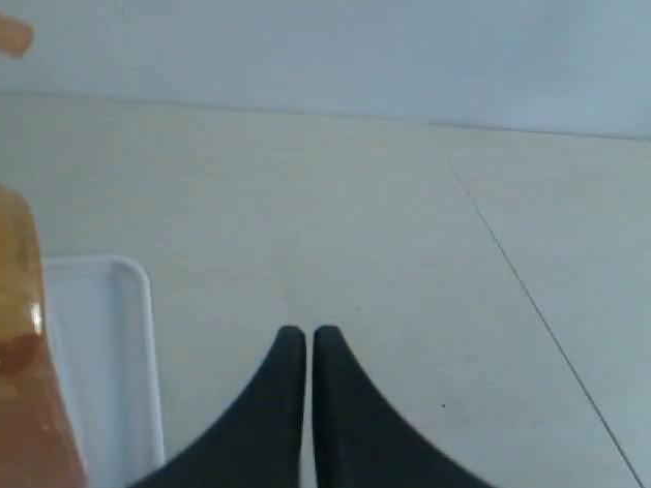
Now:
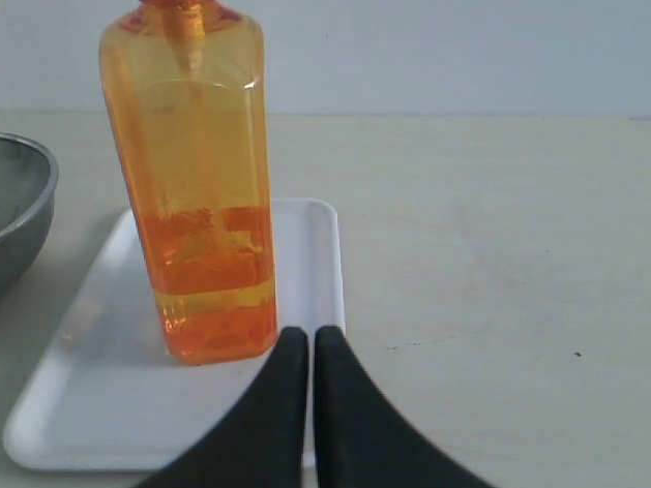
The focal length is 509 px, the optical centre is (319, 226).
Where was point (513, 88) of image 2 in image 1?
[335, 97]
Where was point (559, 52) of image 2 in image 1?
[380, 68]
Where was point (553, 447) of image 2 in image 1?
out of view
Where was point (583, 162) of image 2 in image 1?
[393, 190]
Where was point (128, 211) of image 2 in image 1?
out of view
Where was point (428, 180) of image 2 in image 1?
[249, 217]
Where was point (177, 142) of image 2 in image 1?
out of view
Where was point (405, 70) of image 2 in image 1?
[223, 69]
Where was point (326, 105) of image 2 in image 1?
[128, 97]
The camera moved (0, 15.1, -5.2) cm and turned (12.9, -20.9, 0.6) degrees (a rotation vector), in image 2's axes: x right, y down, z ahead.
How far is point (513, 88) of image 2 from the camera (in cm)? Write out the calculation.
In image 1: (335, 97)
Lens distortion: small
Corrected for the turn = (335, 97) rotated by (-12.9, 20.9, -0.6) degrees = (528, 209)
Disparity in y = 209 − 88 = 121 px
Pixels from centre = 209 − 226 = -17 px
Depth = (focal length × move down − pixels from centre × move ahead) / disparity = (509 × 15.1 − (-17) × (-5.2)) / 121 = (7685.9 − 88.4) / 121 = 7597.5 / 121 = 62.8 cm
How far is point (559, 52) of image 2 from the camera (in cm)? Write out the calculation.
In image 1: (380, 68)
Lens distortion: small
Corrected for the turn = (380, 68) rotated by (-12.9, 20.9, -0.6) degrees = (578, 176)
Disparity in y = 176 − 52 = 124 px
Pixels from centre = 176 − 226 = -50 px
Depth = (focal length × move down − pixels from centre × move ahead) / disparity = (509 × 15.1 − (-50) × (-5.2)) / 124 = (7685.9 − 260) / 124 = 7425.9 / 124 = 59.9 cm
